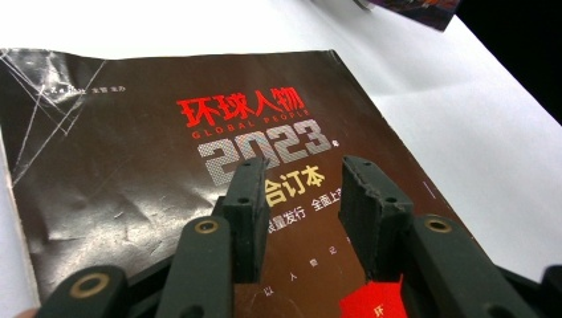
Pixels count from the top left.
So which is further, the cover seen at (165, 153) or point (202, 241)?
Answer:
The cover seen at (165, 153).
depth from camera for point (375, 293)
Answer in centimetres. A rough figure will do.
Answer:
Approx. 13 centimeters.
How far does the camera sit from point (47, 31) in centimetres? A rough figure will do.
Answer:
Approx. 14 centimeters.
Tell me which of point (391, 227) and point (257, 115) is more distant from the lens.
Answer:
Point (257, 115).
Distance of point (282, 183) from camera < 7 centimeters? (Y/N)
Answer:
N.
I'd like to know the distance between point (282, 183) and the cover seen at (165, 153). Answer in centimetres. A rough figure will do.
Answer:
Approx. 6 centimeters.
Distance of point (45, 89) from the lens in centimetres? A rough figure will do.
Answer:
Approx. 12 centimeters.
